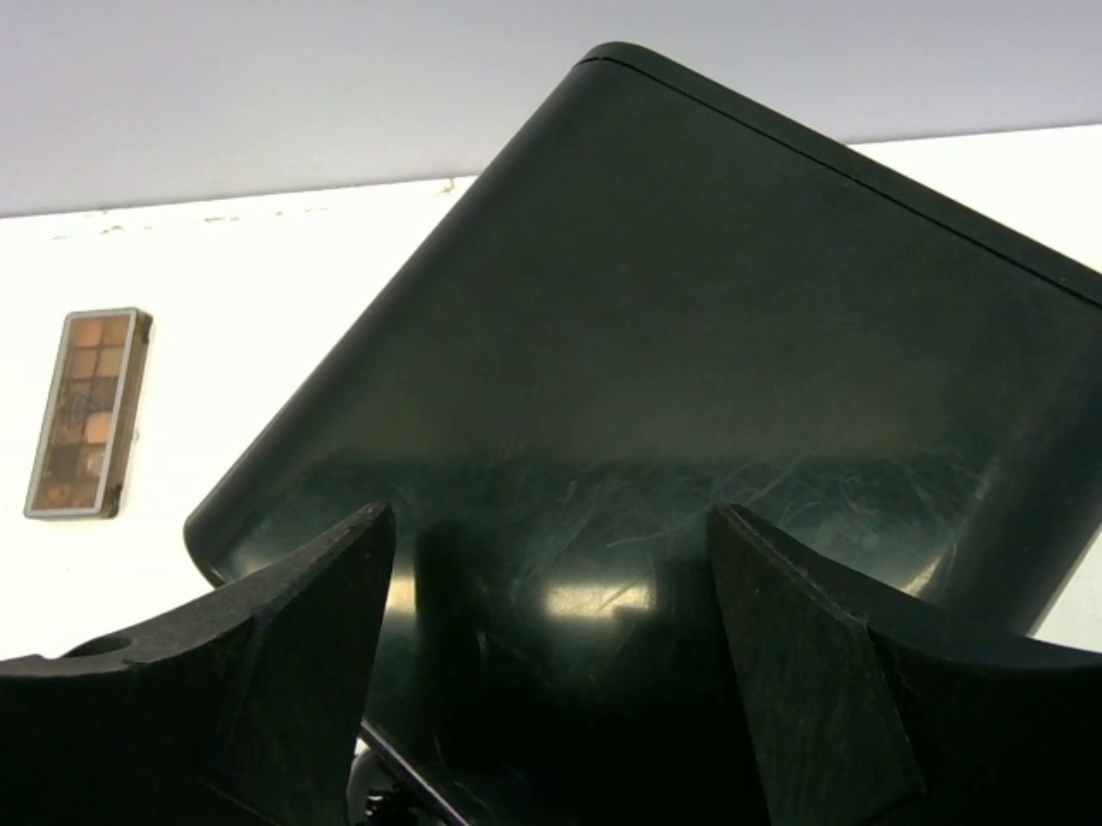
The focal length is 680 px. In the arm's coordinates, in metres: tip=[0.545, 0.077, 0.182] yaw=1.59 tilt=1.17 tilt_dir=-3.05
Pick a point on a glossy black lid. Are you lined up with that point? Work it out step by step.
Glossy black lid: pixel (682, 308)
Where the gripper would land if lowered straight down: (557, 530)
Offset right in the picture ~ 0.032 m
Offset up in the picture ~ 0.054 m
Picture right, in the arm's axes = (cos(yaw), sin(yaw)) = (cos(1.59), sin(1.59)) = (-0.019, 1.000)
Picture up, in the arm's axes = (-sin(yaw), cos(yaw)) = (-1.000, -0.019)
Move = offset right * picture right + offset up * picture up = 0.032 * (-0.019, 1.000) + 0.054 * (-1.000, -0.019) = (-0.055, 0.031) m
New position = tip + move = (0.545, 0.077) + (-0.055, 0.031) = (0.490, 0.108) m
Length of the move = sqrt((-0.055)**2 + 0.031**2) = 0.063 m
Lined up (within 0.02 m)? 0.063 >= 0.02, so no
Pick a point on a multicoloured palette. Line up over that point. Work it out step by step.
Multicoloured palette: pixel (100, 357)
Where the gripper would land if lowered straight down: (557, 530)
Offset right in the picture ~ -0.309 m
Offset up in the picture ~ 0.141 m
Picture right, in the arm's axes = (cos(yaw), sin(yaw)) = (cos(1.59), sin(1.59)) = (-0.019, 1.000)
Picture up, in the arm's axes = (-sin(yaw), cos(yaw)) = (-1.000, -0.019)
Move = offset right * picture right + offset up * picture up = -0.309 * (-0.019, 1.000) + 0.141 * (-1.000, -0.019) = (-0.135, -0.312) m
New position = tip + move = (0.545, 0.077) + (-0.135, -0.312) = (0.410, -0.235) m
Length of the move = sqrt((-0.135)**2 + (-0.312)**2) = 0.340 m
Lined up before moving (within 0.02 m)? 0.340 >= 0.02, so no
